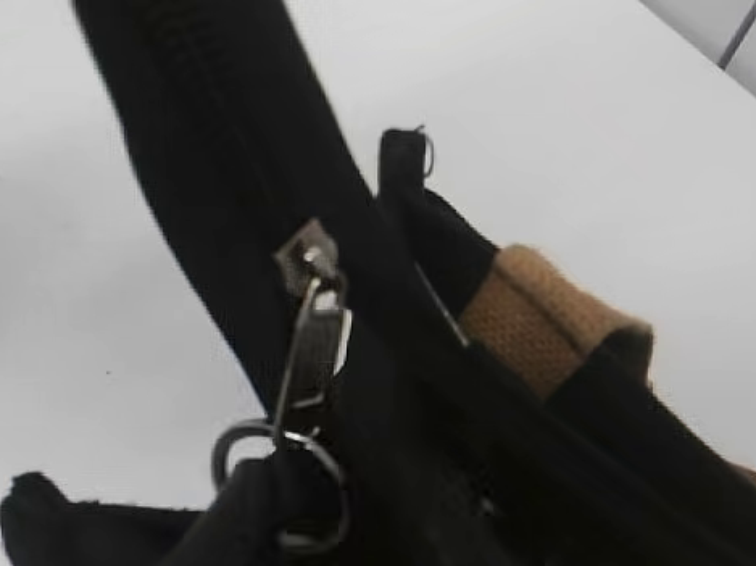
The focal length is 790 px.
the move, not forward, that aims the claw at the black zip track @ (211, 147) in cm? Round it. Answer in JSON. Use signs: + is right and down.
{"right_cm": -1, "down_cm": -6}
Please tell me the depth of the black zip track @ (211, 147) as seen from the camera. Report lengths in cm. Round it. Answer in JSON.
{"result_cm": 9}
